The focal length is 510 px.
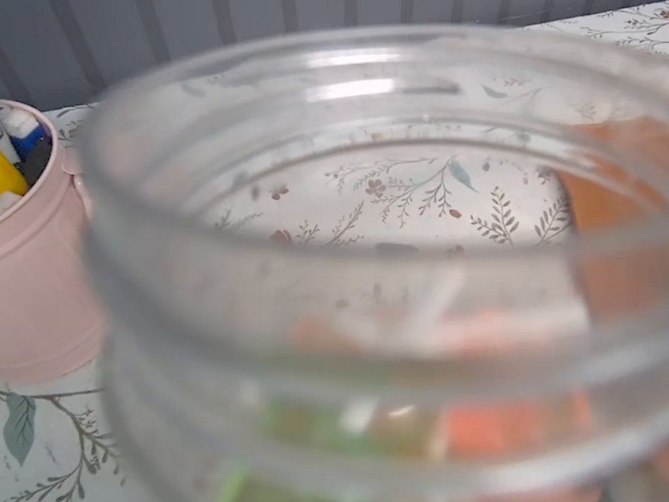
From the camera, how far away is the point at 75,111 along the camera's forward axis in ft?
1.524

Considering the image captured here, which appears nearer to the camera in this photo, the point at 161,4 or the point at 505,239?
the point at 505,239

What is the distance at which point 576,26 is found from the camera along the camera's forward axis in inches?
19.85

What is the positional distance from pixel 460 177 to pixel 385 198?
0.065 meters

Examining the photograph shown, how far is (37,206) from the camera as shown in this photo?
26.1cm

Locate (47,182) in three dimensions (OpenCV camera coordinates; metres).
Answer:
(-0.132, -0.032, 0.265)

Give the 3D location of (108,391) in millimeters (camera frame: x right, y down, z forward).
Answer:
(-125, 74, 327)

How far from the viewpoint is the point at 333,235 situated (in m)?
0.378

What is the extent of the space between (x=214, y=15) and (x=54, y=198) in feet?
0.792

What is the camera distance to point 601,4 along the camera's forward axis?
0.526 meters

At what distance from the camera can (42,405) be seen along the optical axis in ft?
1.065

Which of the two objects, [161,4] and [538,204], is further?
[161,4]

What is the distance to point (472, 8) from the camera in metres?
0.493

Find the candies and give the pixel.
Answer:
(489, 426)

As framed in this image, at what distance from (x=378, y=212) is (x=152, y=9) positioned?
242 mm

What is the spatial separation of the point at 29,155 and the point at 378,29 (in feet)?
1.074

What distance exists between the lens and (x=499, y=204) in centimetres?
37.7
